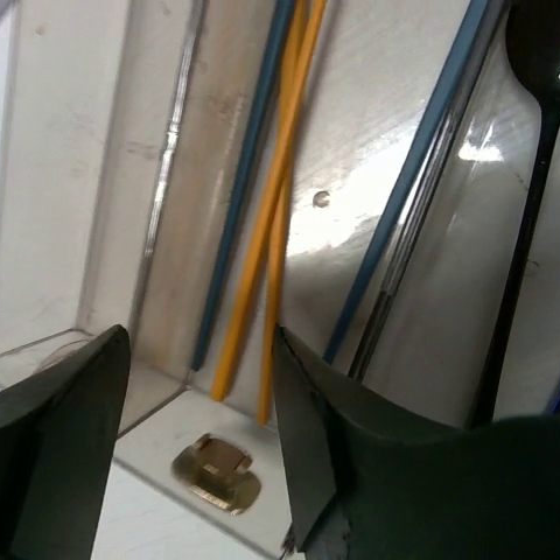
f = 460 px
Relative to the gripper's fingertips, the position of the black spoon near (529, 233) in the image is higher.
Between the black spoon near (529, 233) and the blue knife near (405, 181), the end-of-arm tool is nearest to the blue knife.
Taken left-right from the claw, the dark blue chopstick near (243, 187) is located 1.6 centimeters to the right.
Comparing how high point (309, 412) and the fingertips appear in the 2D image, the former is lower.
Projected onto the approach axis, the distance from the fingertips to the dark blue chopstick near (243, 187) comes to 7.9 centimeters.
